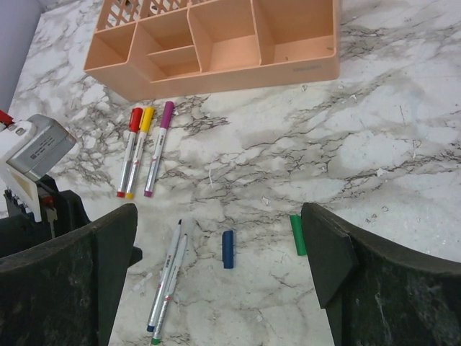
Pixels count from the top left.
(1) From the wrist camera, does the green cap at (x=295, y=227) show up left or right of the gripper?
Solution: right
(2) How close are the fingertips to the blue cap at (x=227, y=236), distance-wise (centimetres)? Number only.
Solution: 17.8
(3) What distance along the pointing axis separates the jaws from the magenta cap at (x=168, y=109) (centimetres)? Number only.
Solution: 25.2
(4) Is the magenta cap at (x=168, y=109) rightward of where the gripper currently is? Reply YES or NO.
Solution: NO
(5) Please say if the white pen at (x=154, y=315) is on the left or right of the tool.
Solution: left
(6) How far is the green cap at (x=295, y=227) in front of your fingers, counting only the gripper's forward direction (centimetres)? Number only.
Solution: 6.2
